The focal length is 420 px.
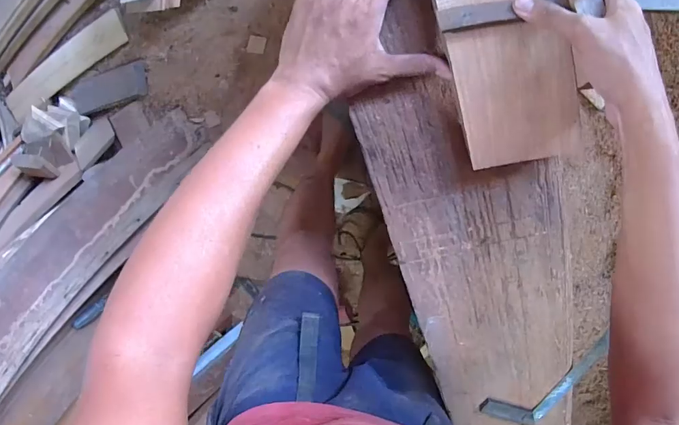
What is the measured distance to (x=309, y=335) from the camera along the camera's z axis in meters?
0.55

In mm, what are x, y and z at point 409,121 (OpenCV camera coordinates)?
(67, -90, 405)

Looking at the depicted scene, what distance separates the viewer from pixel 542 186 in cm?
40.9

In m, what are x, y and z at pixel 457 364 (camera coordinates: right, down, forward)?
(0.157, 0.204, 0.523)

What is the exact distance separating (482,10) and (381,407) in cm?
49.0

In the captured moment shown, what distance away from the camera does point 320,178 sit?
36.33 inches

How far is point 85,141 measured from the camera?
1.12 metres

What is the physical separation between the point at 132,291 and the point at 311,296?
1.237ft

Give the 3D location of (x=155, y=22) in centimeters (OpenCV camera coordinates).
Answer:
(-52.3, -54.2, 100.9)

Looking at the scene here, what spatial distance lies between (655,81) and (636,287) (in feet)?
0.51

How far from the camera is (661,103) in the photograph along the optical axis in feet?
0.74

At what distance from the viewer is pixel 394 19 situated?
14.41 inches

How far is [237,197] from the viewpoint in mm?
308

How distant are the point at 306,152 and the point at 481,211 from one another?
31.91 inches

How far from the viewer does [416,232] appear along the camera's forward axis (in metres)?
0.45

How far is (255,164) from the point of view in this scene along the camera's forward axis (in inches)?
12.64

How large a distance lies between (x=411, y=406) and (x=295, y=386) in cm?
18.1

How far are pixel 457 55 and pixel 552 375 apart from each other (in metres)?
0.46
